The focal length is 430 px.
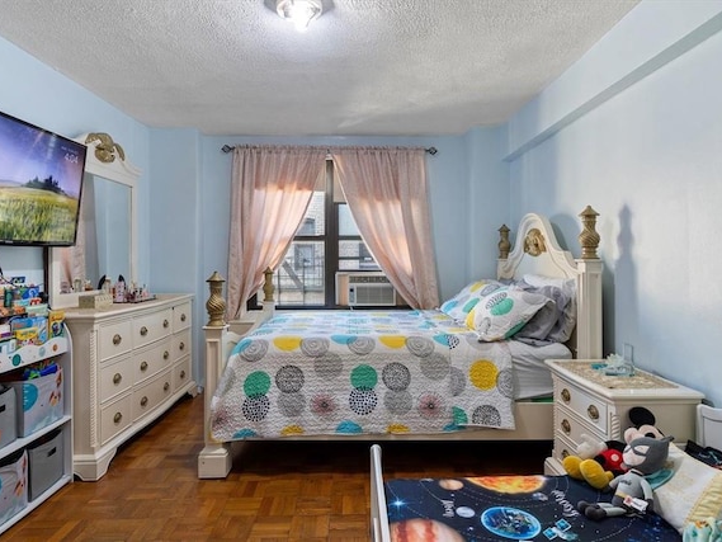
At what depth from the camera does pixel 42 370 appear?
7.21 ft

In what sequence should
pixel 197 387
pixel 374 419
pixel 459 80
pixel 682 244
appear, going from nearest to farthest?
pixel 682 244, pixel 374 419, pixel 459 80, pixel 197 387

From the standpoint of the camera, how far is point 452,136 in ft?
13.5

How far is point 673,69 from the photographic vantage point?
6.39 ft

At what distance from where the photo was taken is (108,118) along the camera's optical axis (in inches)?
129

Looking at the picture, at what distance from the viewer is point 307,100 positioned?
10.4 feet

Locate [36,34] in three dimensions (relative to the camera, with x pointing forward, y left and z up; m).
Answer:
(2.26, 1.71, 1.24)

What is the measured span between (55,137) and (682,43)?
10.2 feet

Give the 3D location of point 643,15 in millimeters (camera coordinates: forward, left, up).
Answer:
(1984, -1290, 1164)

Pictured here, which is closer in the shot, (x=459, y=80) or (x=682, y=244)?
(x=682, y=244)

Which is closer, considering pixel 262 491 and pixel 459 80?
pixel 262 491

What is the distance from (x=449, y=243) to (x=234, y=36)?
8.53ft

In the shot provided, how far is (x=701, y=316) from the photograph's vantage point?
178 centimetres

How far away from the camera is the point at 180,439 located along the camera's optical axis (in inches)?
113

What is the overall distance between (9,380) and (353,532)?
1808 millimetres

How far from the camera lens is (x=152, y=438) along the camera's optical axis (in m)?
2.89

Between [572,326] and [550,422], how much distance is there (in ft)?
1.80

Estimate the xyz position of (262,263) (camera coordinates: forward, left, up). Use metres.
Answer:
(4.00, 0.92, 0.07)

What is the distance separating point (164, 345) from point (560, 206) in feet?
10.1

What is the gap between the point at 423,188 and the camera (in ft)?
13.3

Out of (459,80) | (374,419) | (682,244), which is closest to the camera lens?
(682,244)

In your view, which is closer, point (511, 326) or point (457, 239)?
point (511, 326)

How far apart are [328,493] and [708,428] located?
5.49ft
